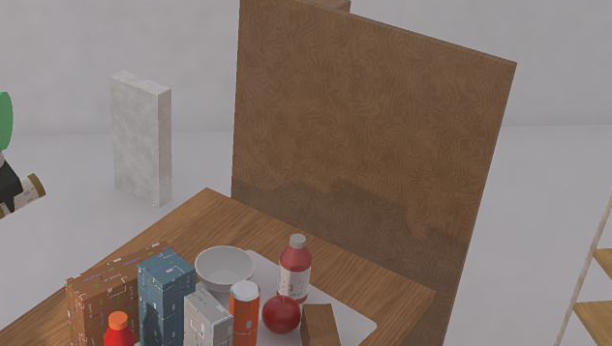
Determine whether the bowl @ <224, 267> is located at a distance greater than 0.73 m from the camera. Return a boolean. True
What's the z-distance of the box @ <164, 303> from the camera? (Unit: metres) ~1.26 m
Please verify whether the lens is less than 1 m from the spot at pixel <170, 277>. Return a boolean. False
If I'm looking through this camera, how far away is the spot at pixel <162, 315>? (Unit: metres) ~1.27 m
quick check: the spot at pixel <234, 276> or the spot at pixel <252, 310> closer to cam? The spot at pixel <252, 310>
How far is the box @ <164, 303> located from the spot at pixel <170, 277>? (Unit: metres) ~0.05 m
